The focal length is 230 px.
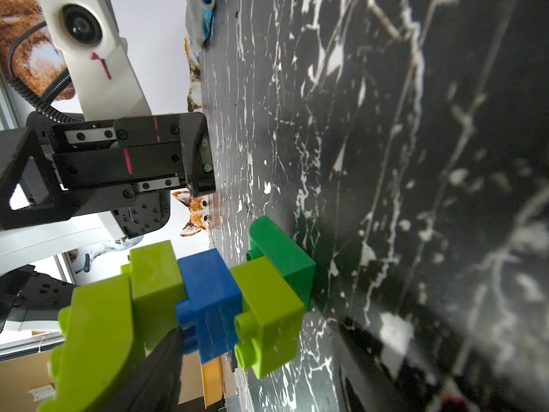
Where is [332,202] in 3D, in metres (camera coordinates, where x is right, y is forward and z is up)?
(0.020, 0.082, 0.001)

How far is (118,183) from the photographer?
175 millimetres

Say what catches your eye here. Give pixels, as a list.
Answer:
- dark green brick [279,250]

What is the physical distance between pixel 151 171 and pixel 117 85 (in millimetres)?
60

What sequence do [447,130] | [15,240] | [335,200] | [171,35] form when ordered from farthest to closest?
[171,35] → [15,240] → [335,200] → [447,130]

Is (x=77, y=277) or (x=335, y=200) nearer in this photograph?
(x=335, y=200)

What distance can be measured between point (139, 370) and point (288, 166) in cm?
9.1

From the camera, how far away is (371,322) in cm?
7.0

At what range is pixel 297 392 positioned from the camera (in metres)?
0.131

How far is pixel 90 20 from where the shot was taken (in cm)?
13.4

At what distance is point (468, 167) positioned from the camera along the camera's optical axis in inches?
1.73

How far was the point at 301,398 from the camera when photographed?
5.00 inches

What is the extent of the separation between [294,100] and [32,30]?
0.557m

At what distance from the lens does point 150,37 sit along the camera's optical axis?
51.9 centimetres

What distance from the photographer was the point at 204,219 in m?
0.699

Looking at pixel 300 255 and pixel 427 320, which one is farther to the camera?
pixel 300 255

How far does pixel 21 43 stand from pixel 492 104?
2.463 feet

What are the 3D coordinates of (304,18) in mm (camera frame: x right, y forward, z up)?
(11, 86, 64)
